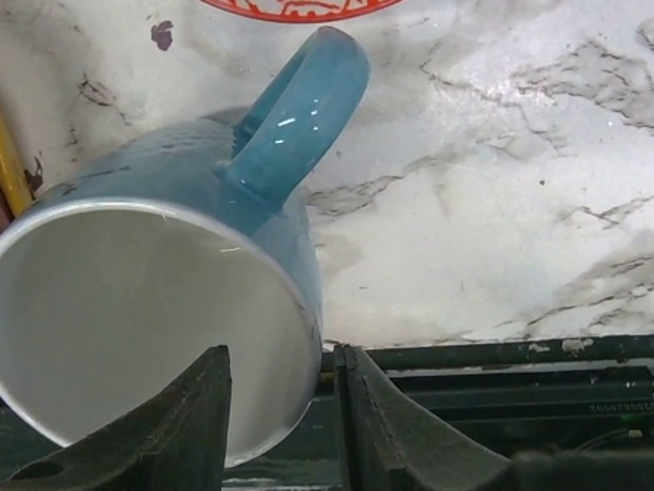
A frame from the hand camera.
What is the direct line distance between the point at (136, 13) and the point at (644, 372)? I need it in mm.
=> It's about 264 millimeters.
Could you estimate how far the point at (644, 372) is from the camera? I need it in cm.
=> Looks like 26.8 centimeters.
